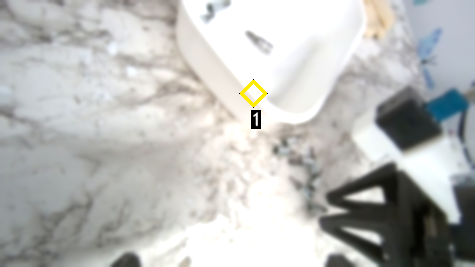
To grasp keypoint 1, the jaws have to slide right.
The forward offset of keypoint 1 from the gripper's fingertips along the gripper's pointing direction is 94 mm.
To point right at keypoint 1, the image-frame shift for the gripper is up.
